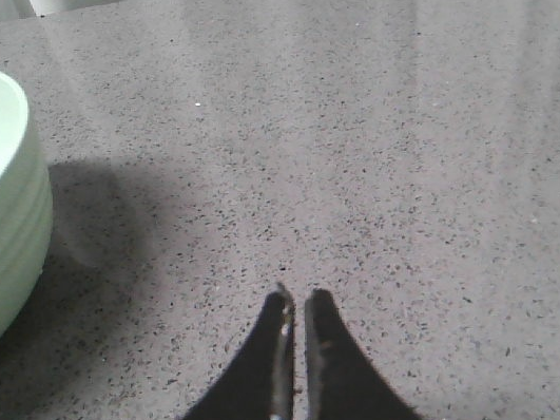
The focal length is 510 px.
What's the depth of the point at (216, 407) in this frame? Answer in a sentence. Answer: The estimated depth of the point at (216, 407) from the camera is 2.9 inches.
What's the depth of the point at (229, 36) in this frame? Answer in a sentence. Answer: The estimated depth of the point at (229, 36) from the camera is 18.8 inches.
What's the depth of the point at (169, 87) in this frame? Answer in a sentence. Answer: The estimated depth of the point at (169, 87) from the camera is 16.7 inches.
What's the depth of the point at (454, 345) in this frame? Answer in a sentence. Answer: The estimated depth of the point at (454, 345) from the camera is 8.7 inches.
